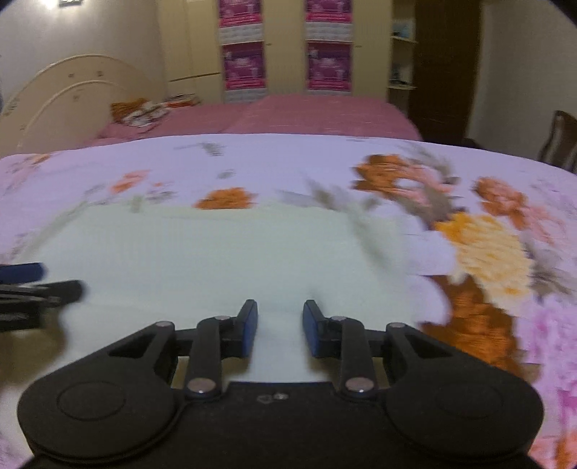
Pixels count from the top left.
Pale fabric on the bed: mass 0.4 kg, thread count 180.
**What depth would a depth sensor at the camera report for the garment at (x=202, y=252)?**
Maybe 21.3 cm.

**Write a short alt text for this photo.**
A gripper reaches toward a pale cloth on a flower-patterned bed in a bedroom.

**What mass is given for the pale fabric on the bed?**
The mass given for the pale fabric is 0.4 kg.

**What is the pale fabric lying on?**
A floral bed sheet

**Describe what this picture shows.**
A black gripper is held over a pale, whitish piece of fabric lying on a bed with a colourful floral sheet, with another bed and cupboards in the background.

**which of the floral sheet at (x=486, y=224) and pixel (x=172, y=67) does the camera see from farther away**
Pixel (x=172, y=67) is more distant.

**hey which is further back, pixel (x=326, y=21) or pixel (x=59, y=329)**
It would be pixel (x=326, y=21).

